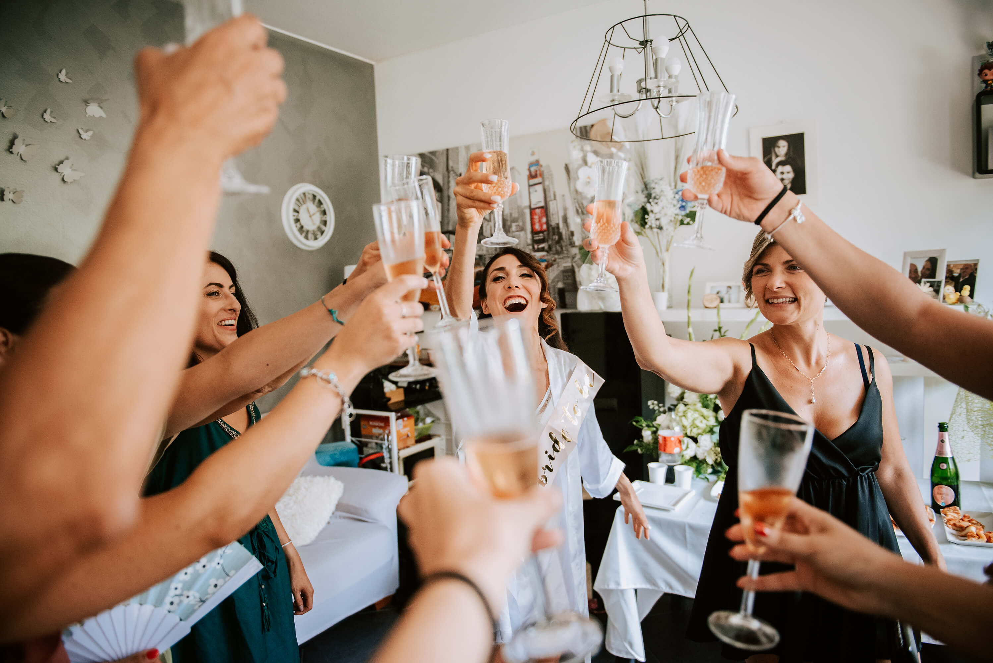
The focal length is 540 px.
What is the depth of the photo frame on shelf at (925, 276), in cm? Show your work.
Endpoints: (940, 249), (940, 300)
True span ≈ 26.5 cm
Apparent span = 300 - 249 = 51 px
Depth = focal length * true span / apparent span = 540 * 26.5 / 51 = 280.6 cm
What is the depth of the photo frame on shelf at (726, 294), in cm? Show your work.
Endpoints: (704, 291), (744, 291)
True span ≈ 24.0 cm
Apparent span = 744 - 704 = 40 px
Depth = focal length * true span / apparent span = 540 * 24.0 / 40 = 324.0 cm
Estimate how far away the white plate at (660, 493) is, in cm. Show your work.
Endpoints: (631, 482), (695, 493)
True span ≈ 29.3 cm
Apparent span = sqrt((695 - 631)^2 + (493 - 482)^2) = 65 px
Depth = focal length * true span / apparent span = 540 * 29.3 / 65 = 243.4 cm
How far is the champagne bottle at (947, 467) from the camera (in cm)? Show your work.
Endpoints: (942, 422), (945, 507)
True span ≈ 35.5 cm
Apparent span = sqrt((945 - 942)^2 + (507 - 422)^2) = 85 px
Depth = focal length * true span / apparent span = 540 * 35.5 / 85 = 225.5 cm
